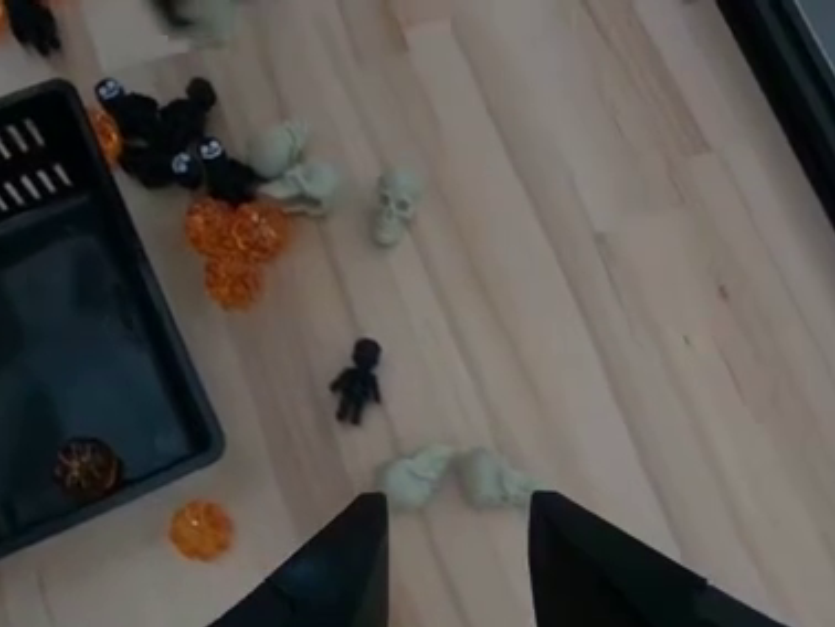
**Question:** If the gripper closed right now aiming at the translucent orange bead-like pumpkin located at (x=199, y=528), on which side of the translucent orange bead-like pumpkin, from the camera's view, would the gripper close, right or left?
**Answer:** Right.

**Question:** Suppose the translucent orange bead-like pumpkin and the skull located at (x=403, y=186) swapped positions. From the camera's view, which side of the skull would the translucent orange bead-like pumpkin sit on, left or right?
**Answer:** Right.

